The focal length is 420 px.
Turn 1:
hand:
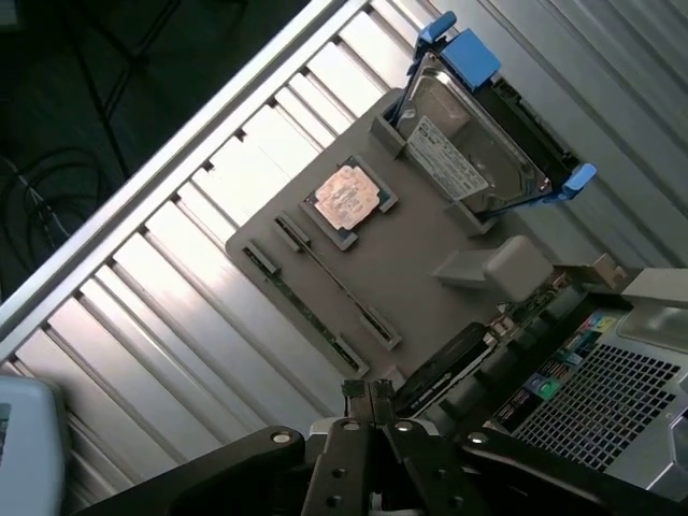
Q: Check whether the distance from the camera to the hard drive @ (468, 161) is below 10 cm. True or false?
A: False
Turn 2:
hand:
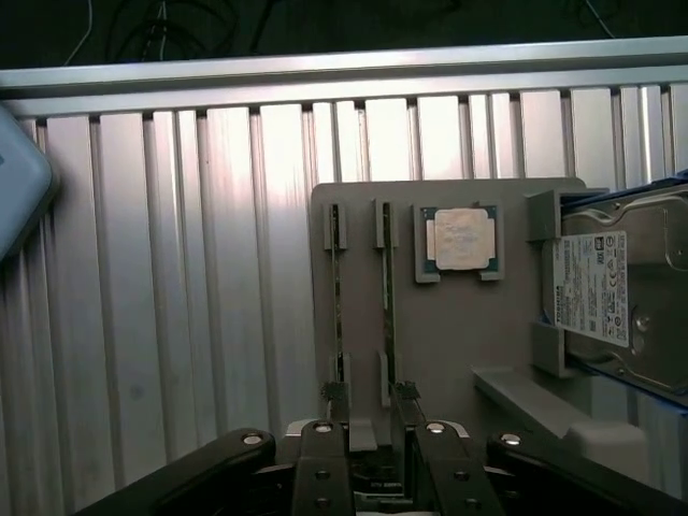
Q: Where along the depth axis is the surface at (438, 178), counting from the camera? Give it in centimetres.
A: 32.0 cm
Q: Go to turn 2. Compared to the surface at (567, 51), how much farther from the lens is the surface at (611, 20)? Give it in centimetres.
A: 82.7 cm
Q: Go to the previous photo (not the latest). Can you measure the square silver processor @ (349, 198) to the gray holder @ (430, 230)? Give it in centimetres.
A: 7.5 cm
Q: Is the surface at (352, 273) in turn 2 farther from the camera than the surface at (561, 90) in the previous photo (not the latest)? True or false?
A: False
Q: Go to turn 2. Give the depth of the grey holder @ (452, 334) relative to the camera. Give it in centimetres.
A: 31.3 cm
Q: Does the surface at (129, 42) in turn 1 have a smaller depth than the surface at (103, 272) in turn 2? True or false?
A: False
